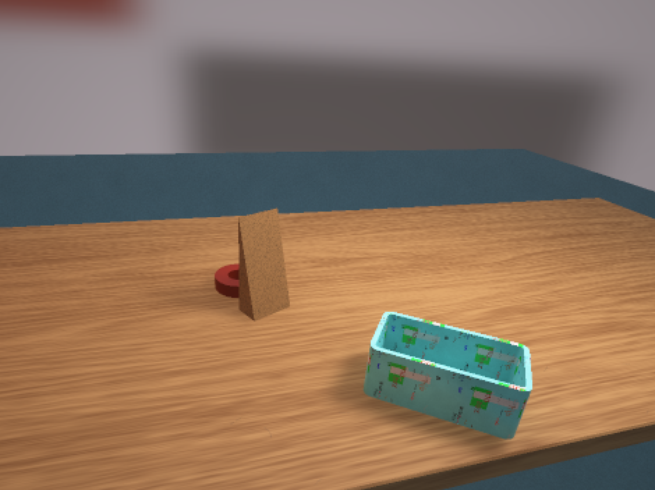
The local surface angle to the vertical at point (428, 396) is 0 deg.
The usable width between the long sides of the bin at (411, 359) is 69 mm.
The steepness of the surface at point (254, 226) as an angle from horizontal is 75 deg.
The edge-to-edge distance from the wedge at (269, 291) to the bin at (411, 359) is 146 mm.
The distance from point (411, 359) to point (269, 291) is 227 mm.
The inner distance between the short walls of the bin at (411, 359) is 141 mm.
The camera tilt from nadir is 66 deg.
